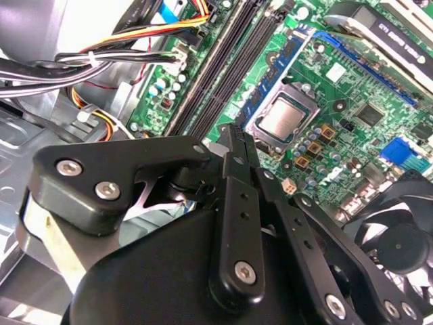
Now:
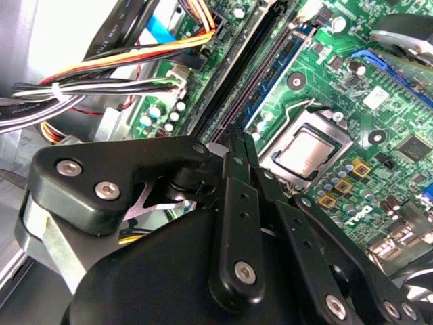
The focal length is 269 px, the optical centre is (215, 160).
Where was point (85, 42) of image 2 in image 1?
[105, 29]
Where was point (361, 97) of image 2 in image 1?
[324, 71]
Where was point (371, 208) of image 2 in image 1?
[339, 169]
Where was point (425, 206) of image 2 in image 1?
[384, 167]
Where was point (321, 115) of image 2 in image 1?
[293, 86]
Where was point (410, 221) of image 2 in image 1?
[372, 180]
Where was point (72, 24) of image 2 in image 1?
[95, 14]
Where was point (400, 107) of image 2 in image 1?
[356, 80]
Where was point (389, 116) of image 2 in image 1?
[347, 88]
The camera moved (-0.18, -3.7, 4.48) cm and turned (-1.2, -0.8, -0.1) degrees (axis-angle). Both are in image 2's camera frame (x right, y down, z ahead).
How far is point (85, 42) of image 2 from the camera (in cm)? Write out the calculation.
Match in image 1: (105, 29)
Lens distortion: small
Corrected for the turn = (105, 29) rotated by (1.2, 0.8, 0.1) degrees = (108, 23)
Disparity in x = 108 − 85 = 23 px
Pixels from centre = 108 − 215 = -107 px
Depth = (focal length × move right − pixels from centre × move ahead) ÷ disparity = (269 × (-0.18) − (-107) × 4.48) ÷ 23 = (-48.42 − (-479.36)) ÷ 23 = 430.94 ÷ 23 = 18.7 cm
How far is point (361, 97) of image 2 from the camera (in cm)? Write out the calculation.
Match in image 1: (324, 71)
Lens distortion: small
Corrected for the turn = (324, 71) rotated by (1.2, 0.8, 0.1) degrees = (329, 64)
Disparity in y = 64 − 97 = -33 px
Pixels from centre = 64 − 160 = -96 px
Depth = (focal length × move down − pixels from centre × move ahead) ÷ disparity = (269 × (-3.7) − (-96) × 4.48) ÷ (-33) = (-995.3 − (-430.08)) ÷ (-33) = -565.22 ÷ (-33) = 17.1 cm
